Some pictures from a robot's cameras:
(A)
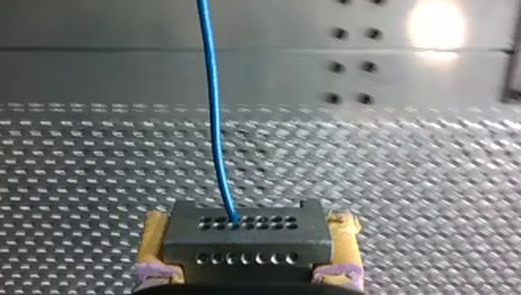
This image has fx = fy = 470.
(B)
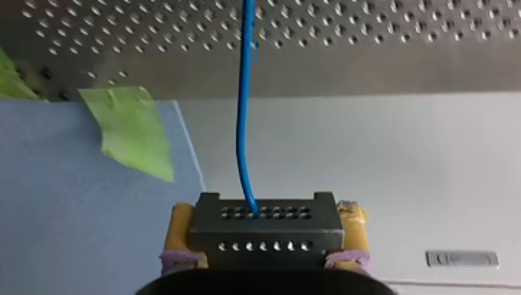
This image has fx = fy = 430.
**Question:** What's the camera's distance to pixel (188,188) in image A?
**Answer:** 47.9cm.

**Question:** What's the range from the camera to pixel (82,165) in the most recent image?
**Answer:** 53.5cm.

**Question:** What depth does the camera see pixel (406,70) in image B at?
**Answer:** 37.2cm.

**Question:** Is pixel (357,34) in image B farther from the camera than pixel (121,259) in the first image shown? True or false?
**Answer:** False.

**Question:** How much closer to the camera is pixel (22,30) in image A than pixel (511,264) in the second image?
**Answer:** 28.4cm.

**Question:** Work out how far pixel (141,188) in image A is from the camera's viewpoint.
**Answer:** 47.8cm.

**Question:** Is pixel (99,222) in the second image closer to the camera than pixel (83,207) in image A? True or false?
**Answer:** False.

